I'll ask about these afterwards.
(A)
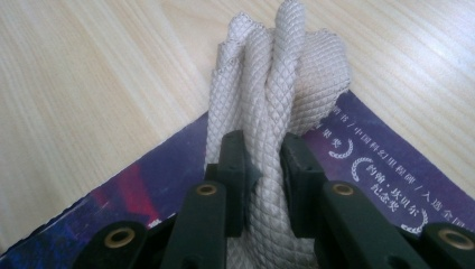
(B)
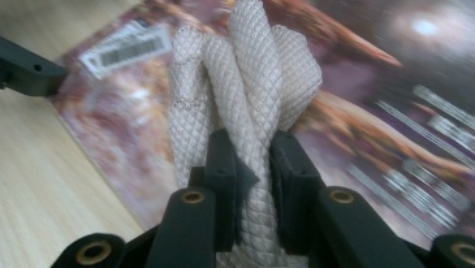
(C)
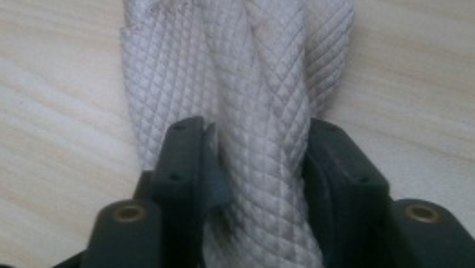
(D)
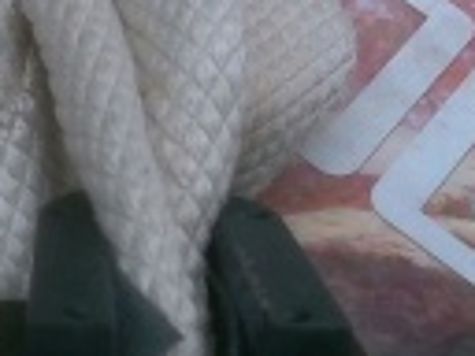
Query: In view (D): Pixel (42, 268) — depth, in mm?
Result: 76 mm.
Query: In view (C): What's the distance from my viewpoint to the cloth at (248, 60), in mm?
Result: Roughly 85 mm from the viewpoint.
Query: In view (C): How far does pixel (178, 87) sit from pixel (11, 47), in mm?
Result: Estimated: 81 mm.
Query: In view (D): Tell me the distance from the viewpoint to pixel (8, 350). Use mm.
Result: 72 mm, roughly.
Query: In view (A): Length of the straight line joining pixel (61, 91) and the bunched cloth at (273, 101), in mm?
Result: Around 125 mm.
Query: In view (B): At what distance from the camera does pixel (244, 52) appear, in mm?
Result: The depth is 91 mm.
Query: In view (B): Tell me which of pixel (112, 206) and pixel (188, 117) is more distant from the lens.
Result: Pixel (112, 206), by depth.
